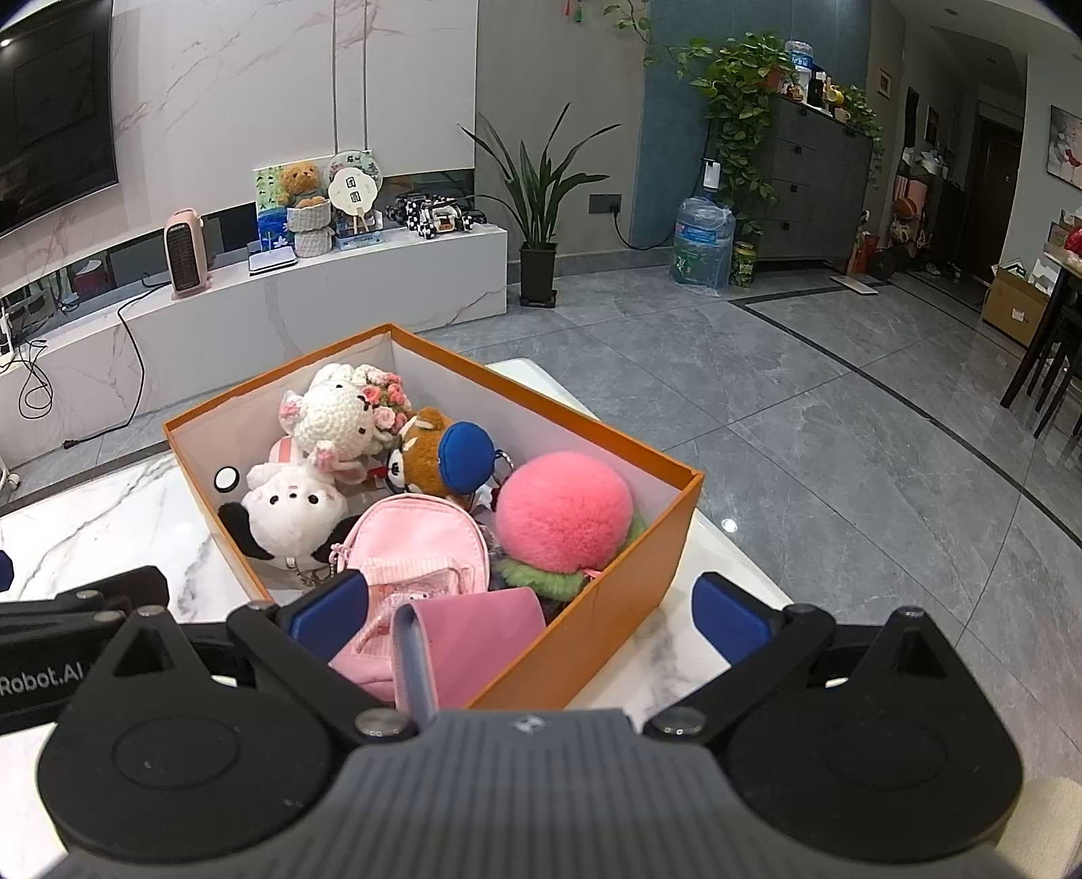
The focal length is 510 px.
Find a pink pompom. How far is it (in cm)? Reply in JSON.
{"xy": [565, 511], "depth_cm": 28.0}
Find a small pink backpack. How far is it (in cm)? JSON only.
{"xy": [414, 548], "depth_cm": 28.5}
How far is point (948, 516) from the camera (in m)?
0.98
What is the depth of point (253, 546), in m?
0.30
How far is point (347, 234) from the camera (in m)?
1.39
